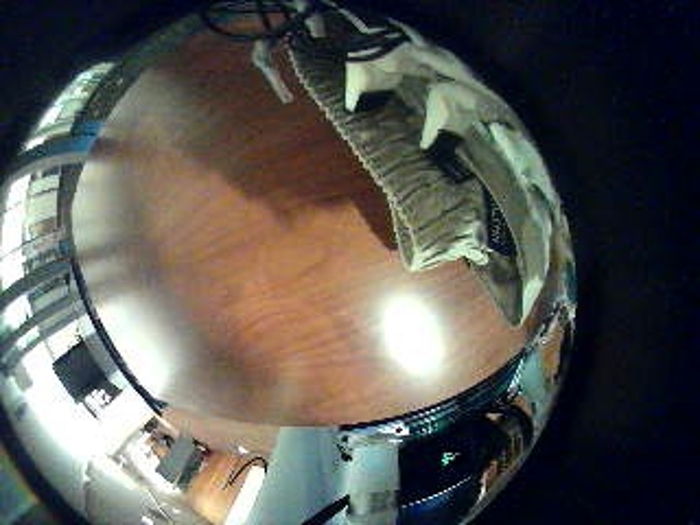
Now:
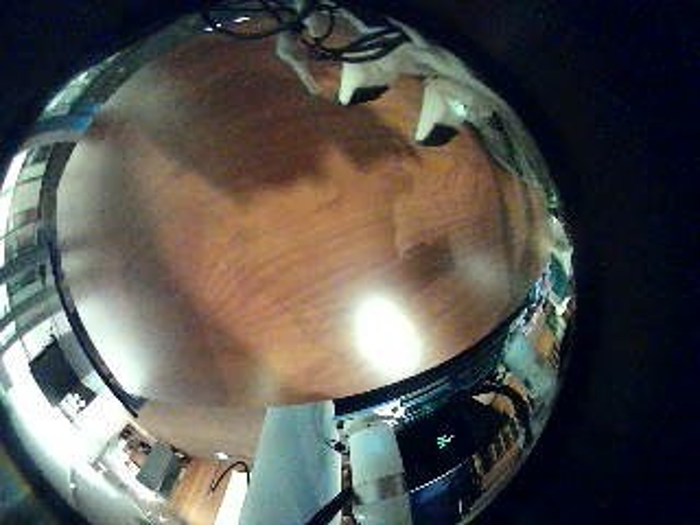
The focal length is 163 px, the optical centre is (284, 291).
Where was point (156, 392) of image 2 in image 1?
[177, 398]
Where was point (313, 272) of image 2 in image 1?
[303, 326]
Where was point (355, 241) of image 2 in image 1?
[345, 299]
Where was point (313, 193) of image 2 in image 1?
[299, 251]
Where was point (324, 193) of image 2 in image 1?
[311, 250]
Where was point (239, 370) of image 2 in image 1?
[246, 393]
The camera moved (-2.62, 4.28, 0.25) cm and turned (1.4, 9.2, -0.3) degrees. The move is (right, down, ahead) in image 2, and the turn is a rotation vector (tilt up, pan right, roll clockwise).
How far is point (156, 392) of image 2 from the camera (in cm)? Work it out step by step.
Match in image 1: (177, 398)
Lens distortion: too large to triangulate
Depth ≈ 21.7 cm
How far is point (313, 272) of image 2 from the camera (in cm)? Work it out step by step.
Match in image 1: (303, 326)
Lens distortion: small
Corrected for the turn = (303, 326) rotated by (-1.4, -9.2, 0.3) degrees = (277, 330)
Parallax in y = 330 - 272 = 58 px
Pixels from centre = 330 - 291 = 39 px
Depth = (focal length × move down - pixels from centre × move ahead) / parallax = (163 × 4.28 - 39 × 0.25) / 58 = (697.64 - 9.75) / 58 = 687.89 / 58 = 11.9 cm
